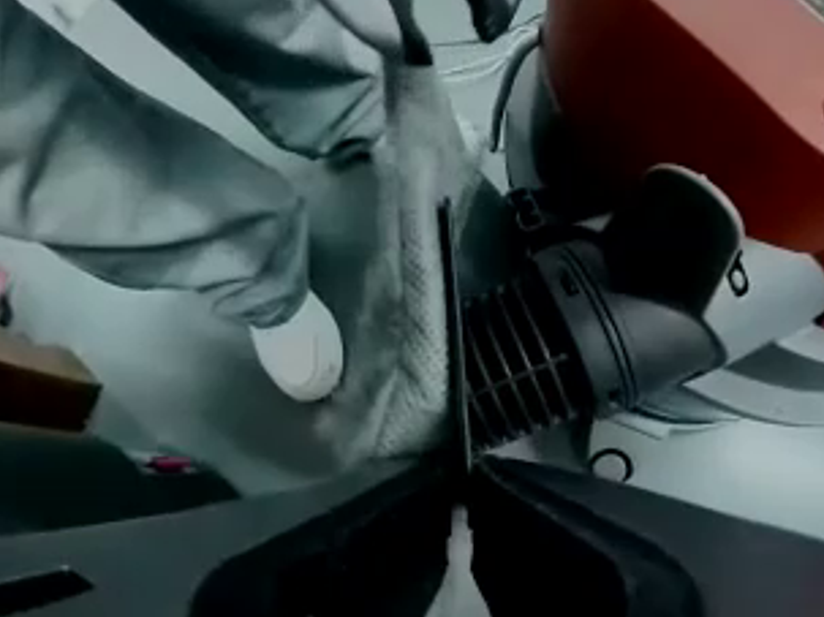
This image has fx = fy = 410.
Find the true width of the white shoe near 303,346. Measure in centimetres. Approximately 11.3 centimetres
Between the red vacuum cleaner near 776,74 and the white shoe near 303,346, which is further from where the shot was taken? The white shoe
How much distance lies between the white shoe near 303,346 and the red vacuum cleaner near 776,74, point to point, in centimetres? Approximately 56.2 centimetres
